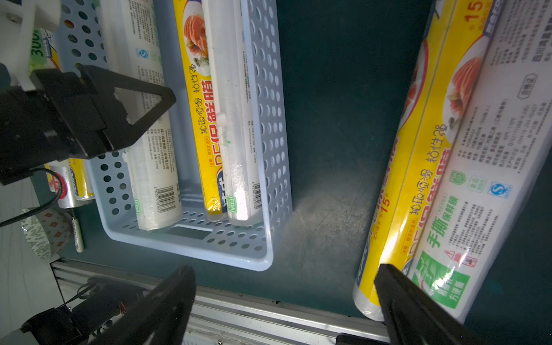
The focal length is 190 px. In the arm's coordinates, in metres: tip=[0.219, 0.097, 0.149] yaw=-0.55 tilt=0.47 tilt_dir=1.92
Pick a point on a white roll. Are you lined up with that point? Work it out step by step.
White roll: pixel (127, 18)
Going straight down, the gripper lands at: (329, 195)
Offset right in the image ≈ -0.200 m
Offset up in the image ≈ 0.174 m
Image right, in the arm's axes = (cos(yaw), sin(yaw)) = (cos(-0.55), sin(-0.55)) = (0.853, -0.523)
Image up, in the arm's axes = (-sin(yaw), cos(yaw)) = (0.523, 0.853)
Move = offset right × image right + offset up × image up = -0.200 × (0.853, -0.523) + 0.174 × (0.523, 0.853) = (-0.080, 0.253) m
Target = tip + move = (0.219, 0.097) + (-0.080, 0.253) = (0.139, 0.350) m
Length of the move = √((-0.080)² + 0.253²) = 0.265 m
Lined up (within 0.02 m)? 0.265 ≥ 0.02, so no
